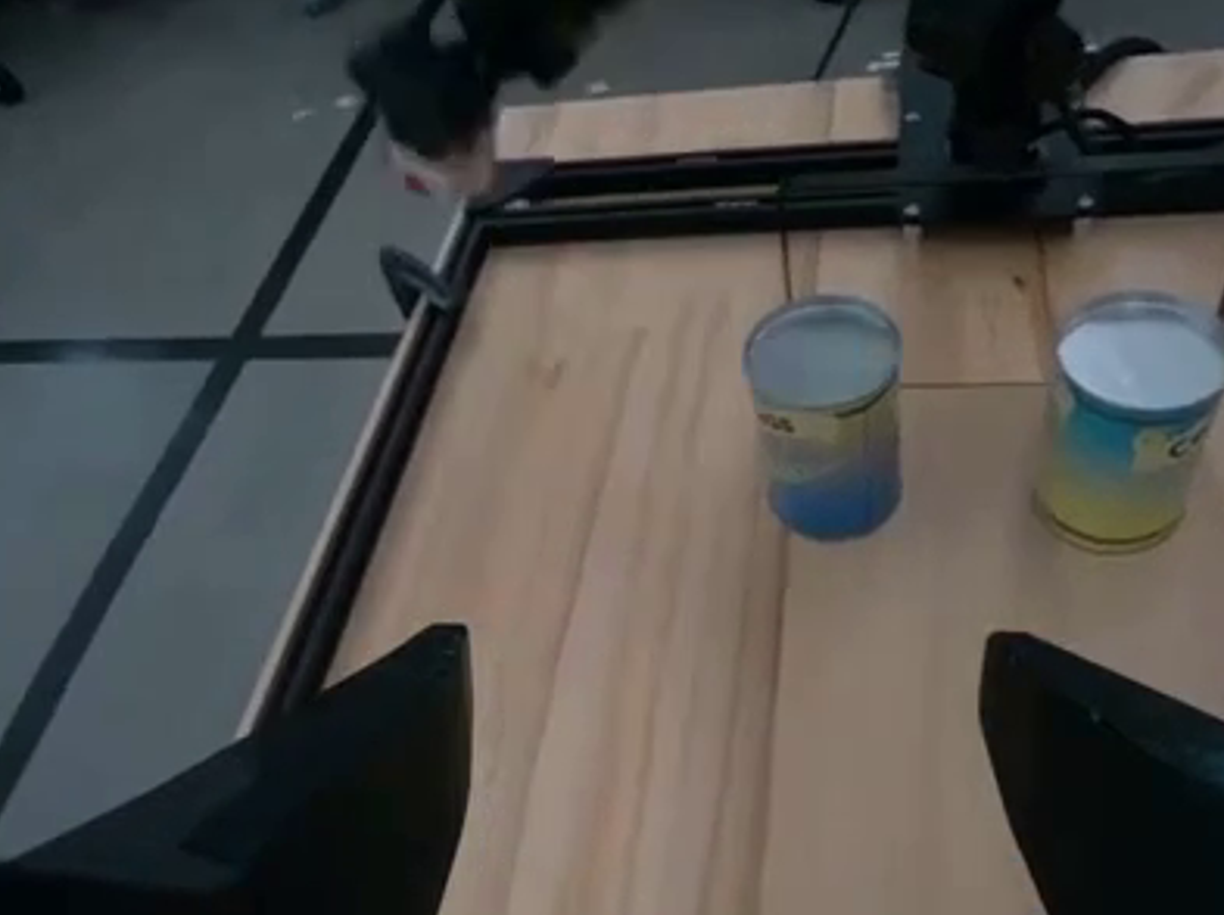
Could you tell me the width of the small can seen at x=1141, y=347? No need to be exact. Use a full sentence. The true width of the small can seen at x=1141, y=347 is 2 in.
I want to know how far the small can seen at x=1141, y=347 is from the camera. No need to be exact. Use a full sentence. Relative to the camera, the small can seen at x=1141, y=347 sits at a depth of 16 in.
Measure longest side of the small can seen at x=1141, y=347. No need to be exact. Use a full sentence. Judging from the image, the small can seen at x=1141, y=347 is about 5 in long.
